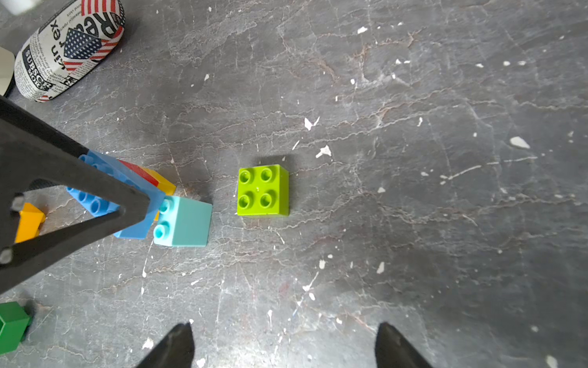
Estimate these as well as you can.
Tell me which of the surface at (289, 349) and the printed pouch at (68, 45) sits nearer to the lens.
the surface at (289, 349)

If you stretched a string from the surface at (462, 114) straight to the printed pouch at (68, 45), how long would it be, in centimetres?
36.6 cm

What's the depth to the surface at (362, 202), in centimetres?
17.3 cm

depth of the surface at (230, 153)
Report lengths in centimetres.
21.4 cm

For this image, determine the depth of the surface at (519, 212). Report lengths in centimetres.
14.6 cm

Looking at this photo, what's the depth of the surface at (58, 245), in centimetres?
11.3 cm

